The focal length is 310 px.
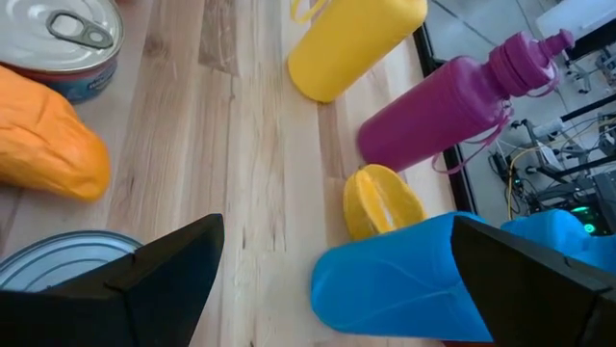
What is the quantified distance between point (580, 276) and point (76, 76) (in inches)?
9.67

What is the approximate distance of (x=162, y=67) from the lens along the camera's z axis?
0.260 metres

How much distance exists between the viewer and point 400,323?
0.632 ft

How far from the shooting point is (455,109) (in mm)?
277

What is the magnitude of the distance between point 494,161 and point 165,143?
283.0cm

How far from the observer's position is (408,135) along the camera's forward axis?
12.42 inches

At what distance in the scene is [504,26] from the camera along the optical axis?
4.046 m

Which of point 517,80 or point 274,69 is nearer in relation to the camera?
point 517,80

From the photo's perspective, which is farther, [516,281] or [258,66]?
[258,66]

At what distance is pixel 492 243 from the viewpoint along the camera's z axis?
85 millimetres

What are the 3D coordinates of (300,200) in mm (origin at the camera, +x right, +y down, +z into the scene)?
(-7, 24, 289)

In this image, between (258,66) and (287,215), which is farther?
(258,66)

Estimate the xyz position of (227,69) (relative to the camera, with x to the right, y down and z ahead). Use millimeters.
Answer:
(-76, -100, 297)

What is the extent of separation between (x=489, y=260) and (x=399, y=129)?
247 millimetres

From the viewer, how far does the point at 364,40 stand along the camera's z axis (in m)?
0.276

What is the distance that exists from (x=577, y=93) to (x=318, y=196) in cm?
602.5

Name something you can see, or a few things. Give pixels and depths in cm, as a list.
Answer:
- blue bottle [414,280]: 17.4 cm
- yellow bottle [355,40]: 27.8 cm
- magenta bottle [443,104]: 28.2 cm

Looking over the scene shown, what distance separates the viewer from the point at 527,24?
4.609m
